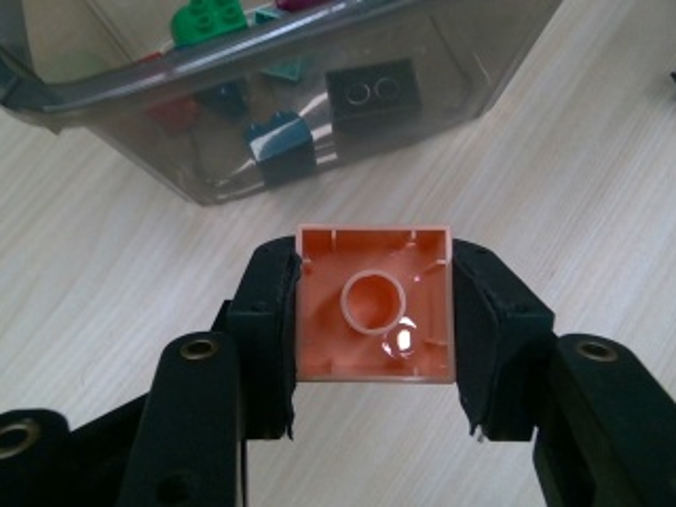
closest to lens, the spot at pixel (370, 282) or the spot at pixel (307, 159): the spot at pixel (370, 282)
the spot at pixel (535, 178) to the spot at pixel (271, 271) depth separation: 17 centimetres
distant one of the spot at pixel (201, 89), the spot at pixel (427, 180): the spot at pixel (427, 180)
